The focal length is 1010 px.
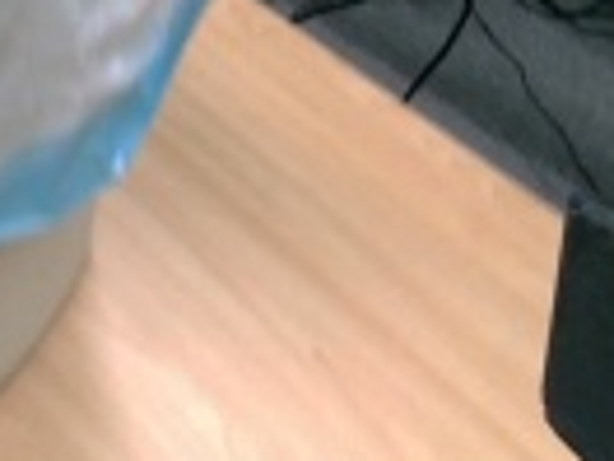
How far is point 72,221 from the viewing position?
0.41 m

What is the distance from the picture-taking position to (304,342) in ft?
1.59

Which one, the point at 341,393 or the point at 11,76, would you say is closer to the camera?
the point at 11,76

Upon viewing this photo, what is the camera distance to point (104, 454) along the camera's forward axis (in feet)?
1.38

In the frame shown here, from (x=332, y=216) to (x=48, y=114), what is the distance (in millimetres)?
269

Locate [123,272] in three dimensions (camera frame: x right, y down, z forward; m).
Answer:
(-0.090, 0.021, 0.488)

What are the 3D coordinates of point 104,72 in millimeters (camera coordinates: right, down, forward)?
(-61, -48, 298)

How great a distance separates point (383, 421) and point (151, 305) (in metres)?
0.12

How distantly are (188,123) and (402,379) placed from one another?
19.1cm

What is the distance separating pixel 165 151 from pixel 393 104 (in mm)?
150

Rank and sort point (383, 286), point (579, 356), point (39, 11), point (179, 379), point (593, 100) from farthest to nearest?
point (593, 100) > point (383, 286) > point (179, 379) > point (39, 11) > point (579, 356)

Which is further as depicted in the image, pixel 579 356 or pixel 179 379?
pixel 179 379

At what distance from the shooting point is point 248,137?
1.887ft

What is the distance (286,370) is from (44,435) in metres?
0.12

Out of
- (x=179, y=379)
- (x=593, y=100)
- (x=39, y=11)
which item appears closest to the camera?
(x=39, y=11)

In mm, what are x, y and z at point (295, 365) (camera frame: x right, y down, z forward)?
(-7, 62, 476)

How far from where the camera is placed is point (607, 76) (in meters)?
1.94

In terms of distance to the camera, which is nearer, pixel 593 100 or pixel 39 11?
pixel 39 11

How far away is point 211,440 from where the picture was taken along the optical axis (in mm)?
438

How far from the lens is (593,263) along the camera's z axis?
0.10 meters

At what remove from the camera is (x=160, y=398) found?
1.459 ft

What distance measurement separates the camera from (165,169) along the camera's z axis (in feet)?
1.78

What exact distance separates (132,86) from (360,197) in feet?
0.87
